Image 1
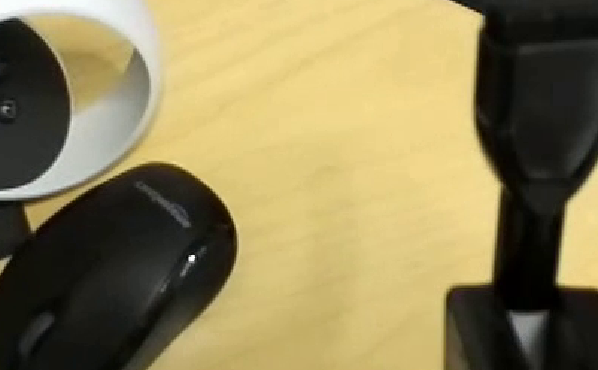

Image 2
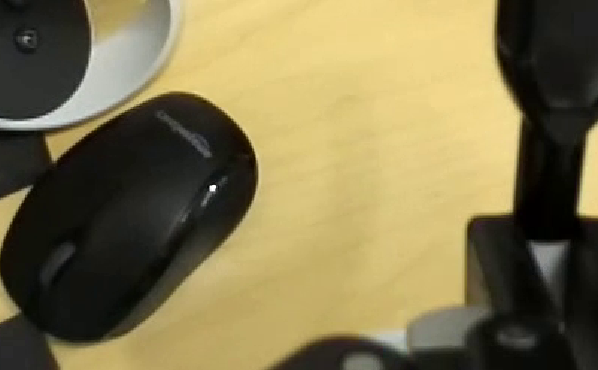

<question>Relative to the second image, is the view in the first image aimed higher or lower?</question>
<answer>higher</answer>
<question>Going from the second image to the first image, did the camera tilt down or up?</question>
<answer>up</answer>
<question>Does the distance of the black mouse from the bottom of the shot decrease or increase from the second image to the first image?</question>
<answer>decrease</answer>
